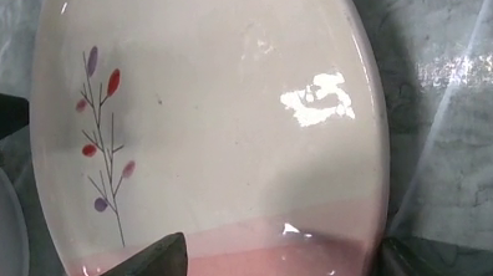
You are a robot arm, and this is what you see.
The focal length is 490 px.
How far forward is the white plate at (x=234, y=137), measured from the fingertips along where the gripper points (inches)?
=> 1.7in.
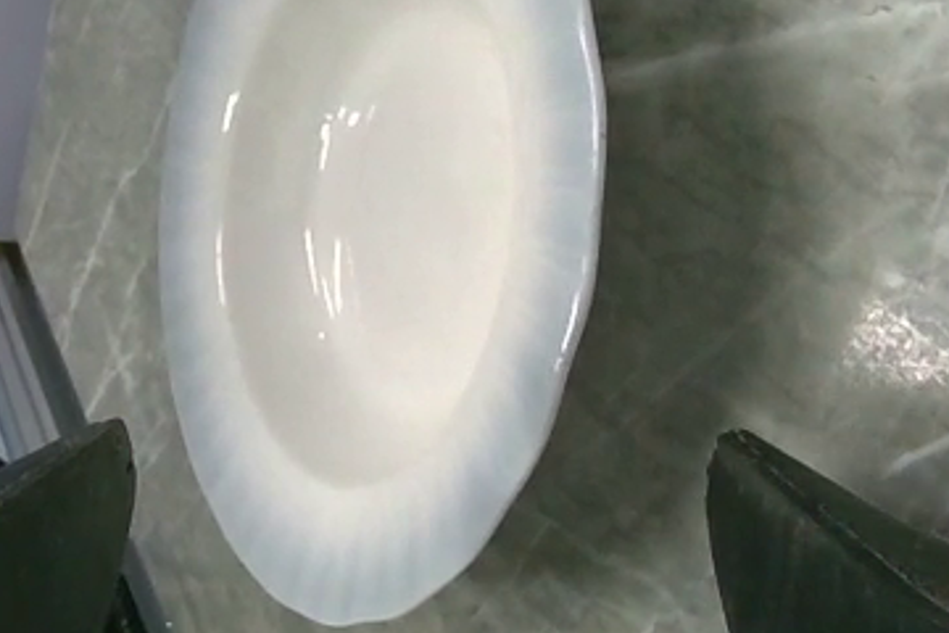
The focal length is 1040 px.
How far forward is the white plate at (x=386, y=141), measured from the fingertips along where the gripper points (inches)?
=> 4.7in.
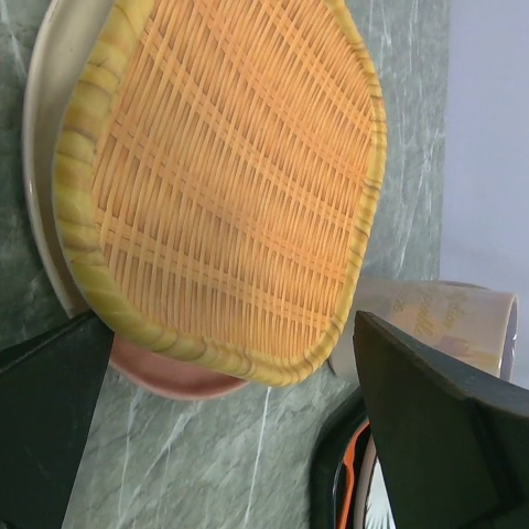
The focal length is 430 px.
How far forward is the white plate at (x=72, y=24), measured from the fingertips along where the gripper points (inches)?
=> 2.6in.
